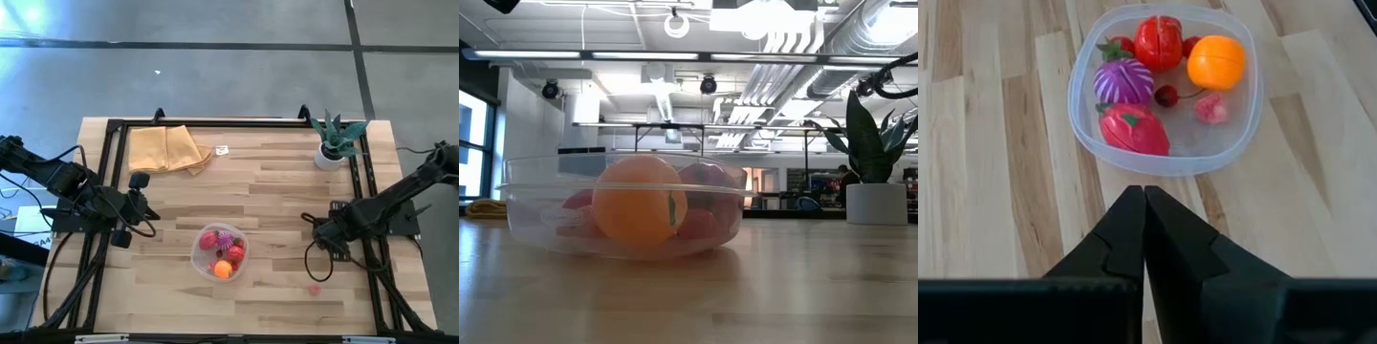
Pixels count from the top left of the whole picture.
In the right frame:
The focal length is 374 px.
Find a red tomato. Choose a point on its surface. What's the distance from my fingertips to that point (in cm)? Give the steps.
Where the fingertips would meet: at (1150, 205), depth ~ 11.0 cm
Red tomato: at (1159, 42), depth ~ 35.5 cm
Forward = object depth - fingertip depth = 35.5 - 11.0 = 24.5 cm
Right of the fingertips ~ 3.3 cm
Down from the fingertips ~ -11.2 cm
Straight-line distance = sqrt(forward**2 + right**2 + down**2) = sqrt(24.5**2 + 3.3**2 + (-11.2)**2) = 27.1 cm
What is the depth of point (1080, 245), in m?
0.069
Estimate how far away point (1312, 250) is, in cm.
31.1
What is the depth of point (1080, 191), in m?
0.354
